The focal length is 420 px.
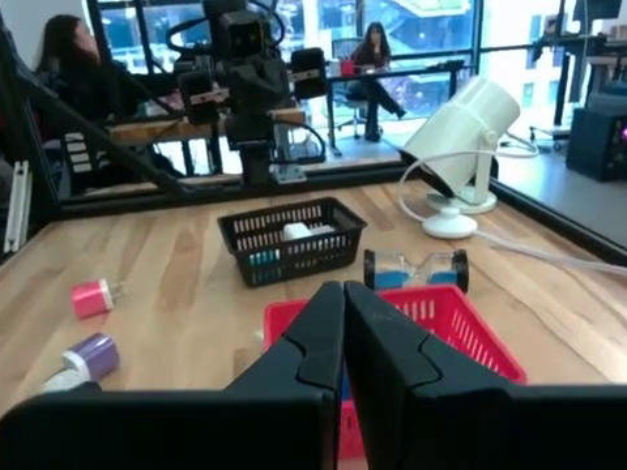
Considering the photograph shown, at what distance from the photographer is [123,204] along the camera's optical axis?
0.73 m

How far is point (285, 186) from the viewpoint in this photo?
75.1cm

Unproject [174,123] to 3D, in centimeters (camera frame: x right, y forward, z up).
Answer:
(-55.0, 166.7, 44.1)

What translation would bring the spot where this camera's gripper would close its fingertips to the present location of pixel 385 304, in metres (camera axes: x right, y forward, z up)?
(0.006, -0.020, 0.003)

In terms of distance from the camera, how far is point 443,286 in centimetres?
33.8

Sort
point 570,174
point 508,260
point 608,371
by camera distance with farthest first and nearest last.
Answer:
point 570,174 → point 508,260 → point 608,371

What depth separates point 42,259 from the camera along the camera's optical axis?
577 mm

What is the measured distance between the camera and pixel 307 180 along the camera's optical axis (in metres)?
0.76

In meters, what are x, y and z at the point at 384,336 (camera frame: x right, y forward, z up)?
(0.013, 0.075, -0.018)

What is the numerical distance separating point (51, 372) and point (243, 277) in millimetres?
194

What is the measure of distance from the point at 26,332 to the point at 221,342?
0.20 m

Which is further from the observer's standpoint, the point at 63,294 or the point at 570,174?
the point at 570,174

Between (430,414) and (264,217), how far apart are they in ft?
1.63

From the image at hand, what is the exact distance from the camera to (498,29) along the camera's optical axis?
422.4 centimetres

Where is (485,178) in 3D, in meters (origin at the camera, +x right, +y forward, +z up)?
(0.239, 0.595, 0.079)

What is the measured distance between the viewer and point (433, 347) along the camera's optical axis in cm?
7.1

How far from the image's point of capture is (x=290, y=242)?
457mm

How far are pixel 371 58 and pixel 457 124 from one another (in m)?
3.64

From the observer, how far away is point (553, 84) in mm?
3971

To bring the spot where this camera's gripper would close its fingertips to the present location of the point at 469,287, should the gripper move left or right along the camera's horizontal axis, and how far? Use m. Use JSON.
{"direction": "right", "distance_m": 0.151}

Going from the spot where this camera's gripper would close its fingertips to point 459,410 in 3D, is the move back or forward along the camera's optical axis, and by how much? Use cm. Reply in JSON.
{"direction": "back", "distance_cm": 6.2}

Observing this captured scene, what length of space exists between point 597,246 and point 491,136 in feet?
0.62

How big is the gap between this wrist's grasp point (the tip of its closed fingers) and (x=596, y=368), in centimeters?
30.9

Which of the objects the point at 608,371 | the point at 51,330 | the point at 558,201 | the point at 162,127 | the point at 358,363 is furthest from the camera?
the point at 558,201

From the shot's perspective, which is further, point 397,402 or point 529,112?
point 529,112

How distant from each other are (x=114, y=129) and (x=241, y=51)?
1329 mm

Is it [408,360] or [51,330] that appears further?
[51,330]
